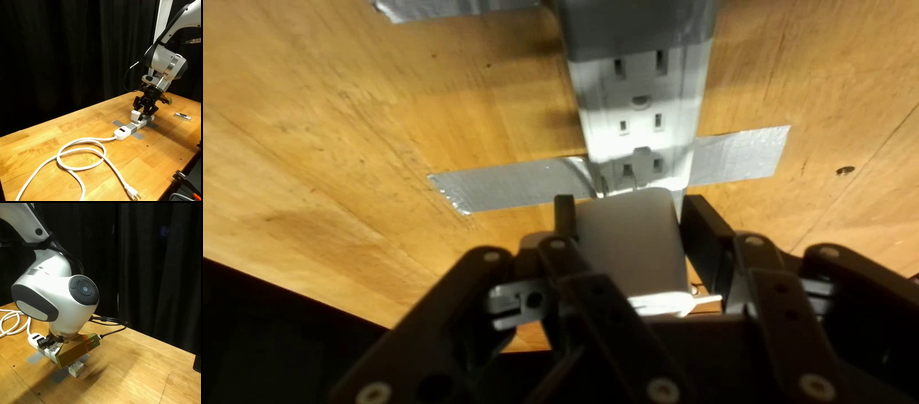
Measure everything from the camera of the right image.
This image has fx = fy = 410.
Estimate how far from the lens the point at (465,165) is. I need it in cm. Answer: 22
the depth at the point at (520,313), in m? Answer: 0.12
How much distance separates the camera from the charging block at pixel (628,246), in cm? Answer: 16
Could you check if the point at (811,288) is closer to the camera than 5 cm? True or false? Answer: false
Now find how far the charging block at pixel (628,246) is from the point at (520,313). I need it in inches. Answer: 2
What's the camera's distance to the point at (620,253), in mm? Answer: 156
